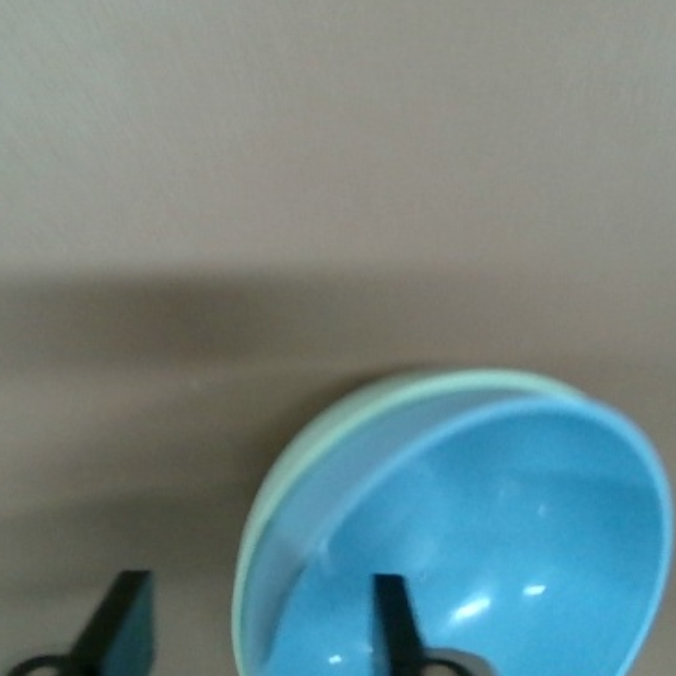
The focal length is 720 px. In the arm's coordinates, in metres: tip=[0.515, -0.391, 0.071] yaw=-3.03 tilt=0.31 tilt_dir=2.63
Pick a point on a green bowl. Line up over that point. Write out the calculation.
Green bowl: pixel (449, 384)
Spot straight below the gripper: (213, 467)
Offset right in the image ≈ 0.070 m
Offset up in the image ≈ 0.031 m
Image right, in the arm's axes = (cos(yaw), sin(yaw)) = (cos(-3.03), sin(-3.03)) = (-0.994, -0.111)
Image up, in the arm's axes = (-sin(yaw), cos(yaw)) = (0.111, -0.994)
Move = offset right · image right + offset up · image up = 0.070 · (-0.994, -0.111) + 0.031 · (0.111, -0.994) = (-0.066, -0.039) m
Goal = tip + move = (0.515, -0.391) + (-0.066, -0.039) = (0.449, -0.430) m
Length of the move = √((-0.066)² + (-0.039)²) = 0.077 m
Already lined up (within 0.02 m)? 0.077 ≥ 0.02, so no
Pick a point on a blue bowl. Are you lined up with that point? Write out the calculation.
Blue bowl: pixel (504, 538)
Spot straight below the gripper: (213, 467)
Offset right in the image ≈ 0.093 m
Offset up in the image ≈ -0.025 m
Image right, in the arm's axes = (cos(yaw), sin(yaw)) = (cos(-3.03), sin(-3.03)) = (-0.994, -0.111)
Image up, in the arm's axes = (-sin(yaw), cos(yaw)) = (0.111, -0.994)
Move = offset right · image right + offset up · image up = 0.093 · (-0.994, -0.111) + (-0.025) · (0.111, -0.994) = (-0.095, 0.015) m
Goal = tip + move = (0.515, -0.391) + (-0.095, 0.015) = (0.420, -0.376) m
Length of the move = √((-0.095)² + 0.015²) = 0.096 m
Lined up (within 0.02 m)? 0.096 ≥ 0.02, so no
